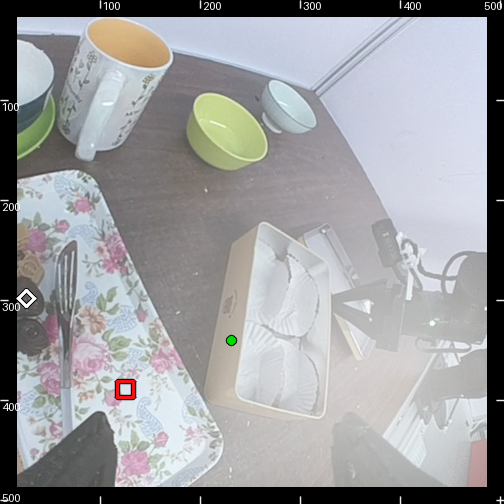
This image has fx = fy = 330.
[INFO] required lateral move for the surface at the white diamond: Left.
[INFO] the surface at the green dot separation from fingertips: 0.199 m.
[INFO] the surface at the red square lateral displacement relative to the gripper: Left: 0.081 m.
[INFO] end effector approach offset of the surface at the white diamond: 0.116 m.
